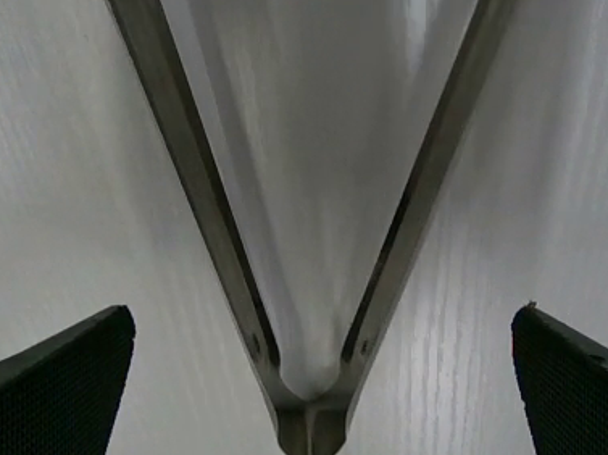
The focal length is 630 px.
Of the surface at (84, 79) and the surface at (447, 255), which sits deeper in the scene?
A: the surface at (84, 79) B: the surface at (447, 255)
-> B
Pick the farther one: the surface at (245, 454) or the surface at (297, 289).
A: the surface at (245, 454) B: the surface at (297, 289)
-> A
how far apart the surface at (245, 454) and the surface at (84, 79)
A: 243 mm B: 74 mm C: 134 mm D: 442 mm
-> C
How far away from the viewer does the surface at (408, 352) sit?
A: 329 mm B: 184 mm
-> B
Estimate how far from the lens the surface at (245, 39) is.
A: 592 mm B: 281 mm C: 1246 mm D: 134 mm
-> D
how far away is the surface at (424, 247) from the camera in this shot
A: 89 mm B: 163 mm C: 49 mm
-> B
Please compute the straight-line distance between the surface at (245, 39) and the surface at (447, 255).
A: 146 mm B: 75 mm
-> B
